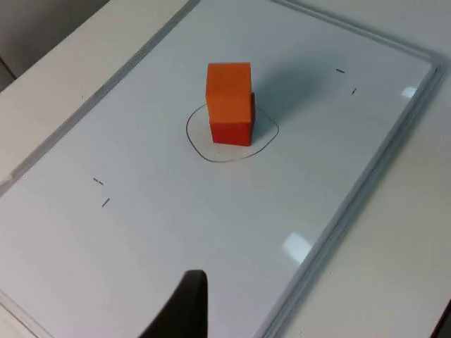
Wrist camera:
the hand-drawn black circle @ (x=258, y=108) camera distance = 23.2 inches.
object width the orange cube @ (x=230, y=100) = 2.2 inches.
